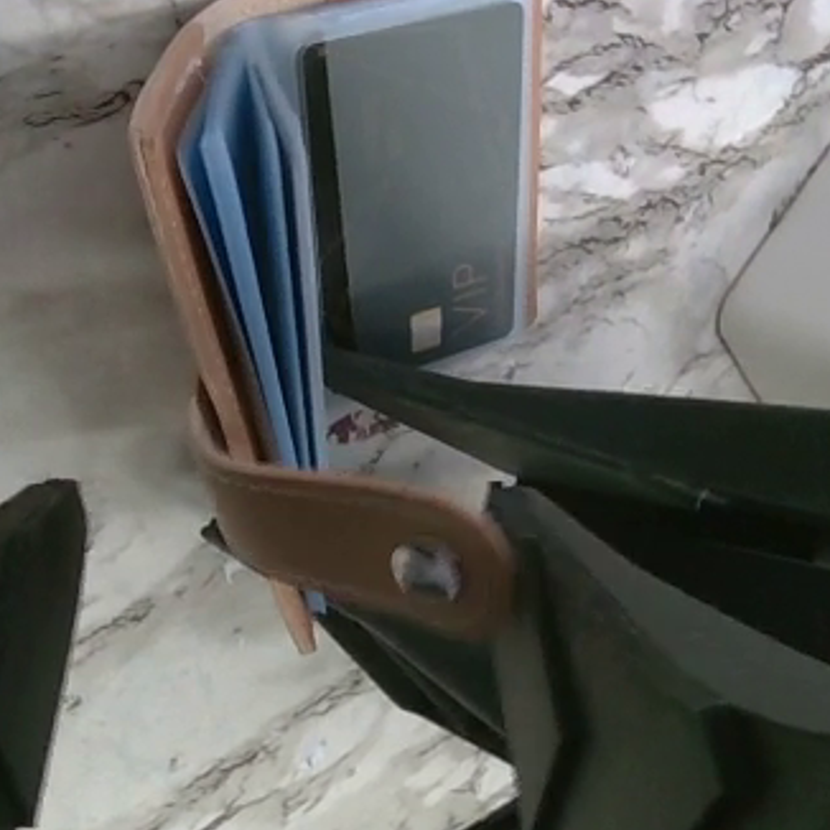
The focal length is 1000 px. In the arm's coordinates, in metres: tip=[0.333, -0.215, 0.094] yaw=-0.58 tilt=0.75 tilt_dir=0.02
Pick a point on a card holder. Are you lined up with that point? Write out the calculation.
Card holder: at (327, 533)
Spot straight below the gripper: (61, 337)
Gap right in the image: about 0.002 m
Gap up in the image: about -0.001 m
Image right, in the arm's axes = (cos(yaw), sin(yaw)) = (cos(-0.58), sin(-0.58)) = (0.836, -0.548)
Image up, in the arm's axes = (-sin(yaw), cos(yaw)) = (0.548, 0.836)
Move = gap right * image right + gap up * image up = 0.002 * (0.836, -0.548) + (-0.001) * (0.548, 0.836) = (0.001, -0.002) m
Goal = tip + move = (0.333, -0.215) + (0.001, -0.002) = (0.334, -0.217) m
Distance to move = sqrt(0.001^2 + (-0.002)^2) = 0.002 m
Lined up (within 0.02 m)? 0.002 < 0.02, so yes
